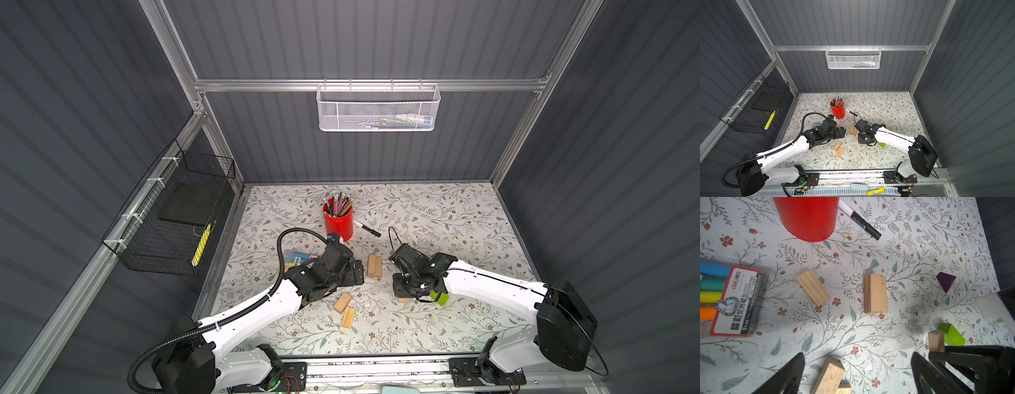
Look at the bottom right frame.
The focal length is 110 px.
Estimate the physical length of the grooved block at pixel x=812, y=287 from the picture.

61 millimeters

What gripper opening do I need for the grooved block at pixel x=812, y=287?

29 millimeters

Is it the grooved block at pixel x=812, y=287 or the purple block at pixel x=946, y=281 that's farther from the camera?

the purple block

